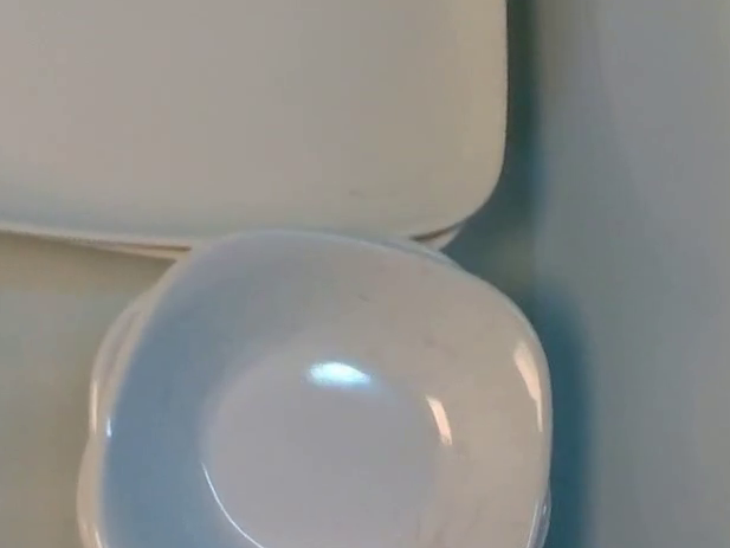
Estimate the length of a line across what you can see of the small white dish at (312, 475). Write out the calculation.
Real span ≈ 12.6 cm
Opposite edges: (97, 424), (545, 494)
Span in pixels = √((545 − 97)² + (494 − 424)²) = 453 px
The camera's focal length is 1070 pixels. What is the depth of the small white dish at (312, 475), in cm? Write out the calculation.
Depth = focal length × real span ÷ span in pixels = 1070 × 12.6 ÷ 453 = 29.8 cm
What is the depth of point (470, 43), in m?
0.384
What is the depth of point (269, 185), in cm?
34.9
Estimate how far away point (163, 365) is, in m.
0.301
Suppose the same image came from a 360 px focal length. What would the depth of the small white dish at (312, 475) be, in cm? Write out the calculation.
Depth = focal length × real span ÷ span in pixels = 360 × 12.6 ÷ 453 = 10.0 cm
